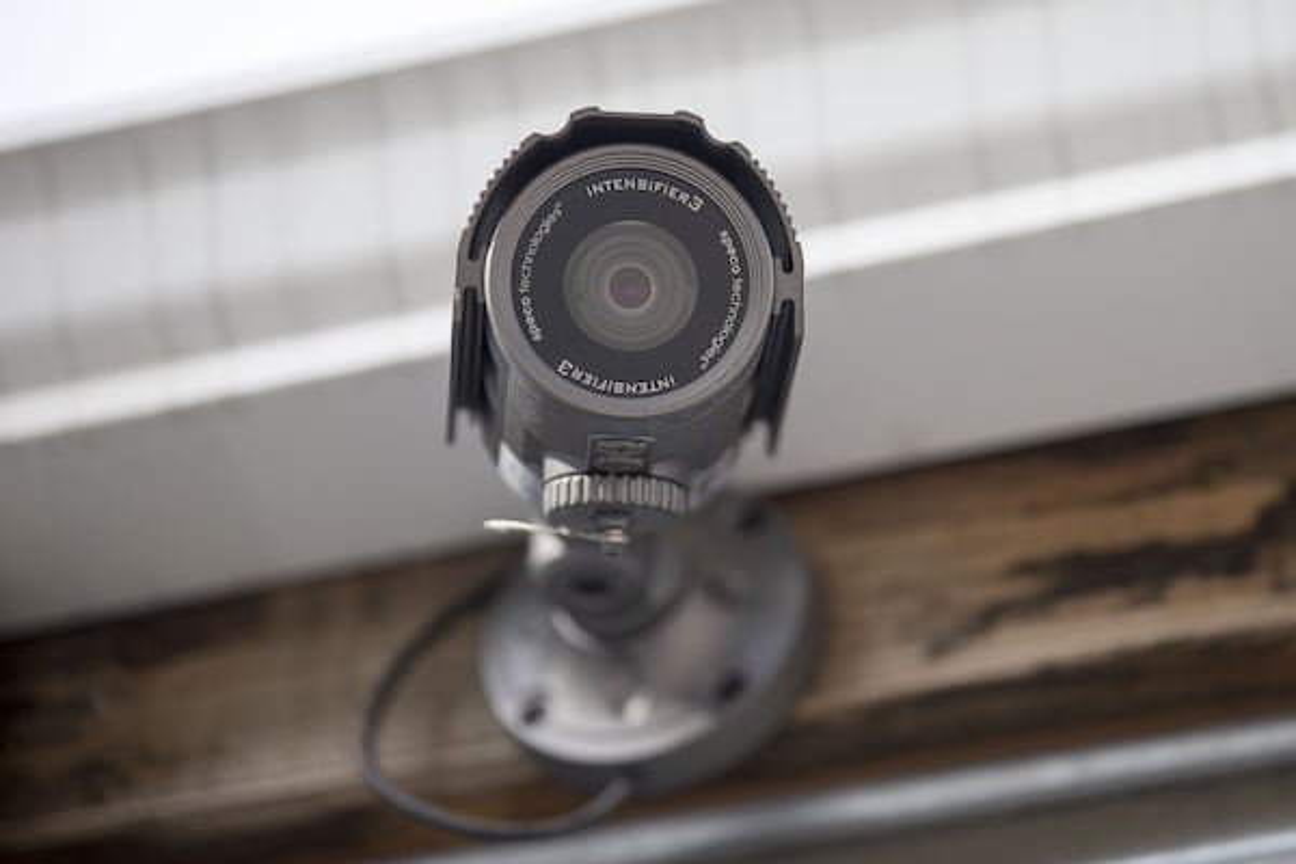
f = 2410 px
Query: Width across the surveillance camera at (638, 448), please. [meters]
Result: Roughly 0.075 meters.
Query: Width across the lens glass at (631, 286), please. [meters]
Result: Roughly 0.029 meters.
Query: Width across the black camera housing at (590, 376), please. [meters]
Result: Roughly 0.080 meters.
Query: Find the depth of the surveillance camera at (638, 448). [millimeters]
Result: Roughly 553 millimeters.
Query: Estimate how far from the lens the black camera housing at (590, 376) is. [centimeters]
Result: Roughly 54.9 centimeters.
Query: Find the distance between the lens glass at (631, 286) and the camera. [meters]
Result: Roughly 0.557 meters.
